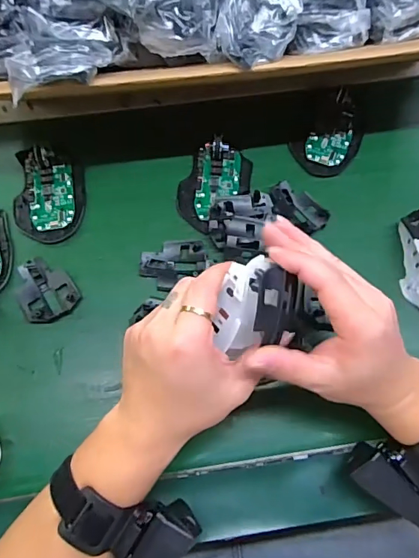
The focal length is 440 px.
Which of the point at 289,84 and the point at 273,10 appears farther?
the point at 289,84

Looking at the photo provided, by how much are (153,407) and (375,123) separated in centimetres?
42.4

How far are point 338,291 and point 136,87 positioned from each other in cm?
24.4

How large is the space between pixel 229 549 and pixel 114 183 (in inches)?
17.92

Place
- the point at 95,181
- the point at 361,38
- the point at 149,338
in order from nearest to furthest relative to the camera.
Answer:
the point at 149,338 < the point at 361,38 < the point at 95,181

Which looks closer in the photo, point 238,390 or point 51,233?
point 238,390

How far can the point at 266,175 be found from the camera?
483mm

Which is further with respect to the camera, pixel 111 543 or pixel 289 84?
pixel 289 84

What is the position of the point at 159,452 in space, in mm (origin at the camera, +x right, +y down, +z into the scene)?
(-34, 119, 303)

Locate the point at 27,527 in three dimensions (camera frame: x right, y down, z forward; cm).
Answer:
(-13.1, 17.8, 31.7)

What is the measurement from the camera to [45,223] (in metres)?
0.46

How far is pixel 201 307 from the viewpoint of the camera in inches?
11.55

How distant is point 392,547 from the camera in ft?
1.65

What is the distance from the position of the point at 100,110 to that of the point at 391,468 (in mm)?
484

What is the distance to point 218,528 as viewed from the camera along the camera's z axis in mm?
361

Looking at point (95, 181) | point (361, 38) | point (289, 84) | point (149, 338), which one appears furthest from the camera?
point (289, 84)

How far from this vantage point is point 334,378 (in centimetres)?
30.6

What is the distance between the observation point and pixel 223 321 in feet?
1.04

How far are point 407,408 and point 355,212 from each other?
8.72 inches

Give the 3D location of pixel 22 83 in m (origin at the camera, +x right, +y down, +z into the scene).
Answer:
(-0.146, -0.153, 0.346)

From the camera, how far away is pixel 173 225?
1.541 ft

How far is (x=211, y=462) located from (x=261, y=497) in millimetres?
50

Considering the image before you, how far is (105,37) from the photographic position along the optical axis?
0.39m
